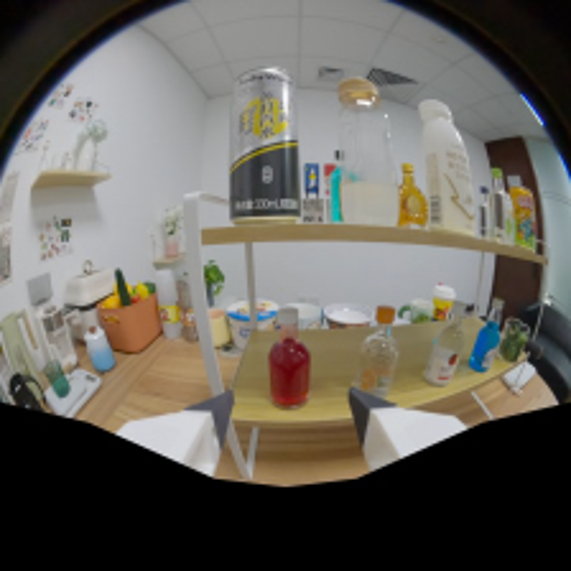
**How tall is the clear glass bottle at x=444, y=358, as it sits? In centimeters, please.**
As it sits, the clear glass bottle at x=444, y=358 is 9.3 centimeters tall.

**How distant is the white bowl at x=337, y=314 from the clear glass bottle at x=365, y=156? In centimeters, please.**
distance from the clear glass bottle at x=365, y=156 to the white bowl at x=337, y=314 is roughly 54.4 centimeters

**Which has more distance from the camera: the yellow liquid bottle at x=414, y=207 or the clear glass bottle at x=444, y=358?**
Given the clear glass bottle at x=444, y=358 and the yellow liquid bottle at x=414, y=207, the farther one from the lens is the yellow liquid bottle.

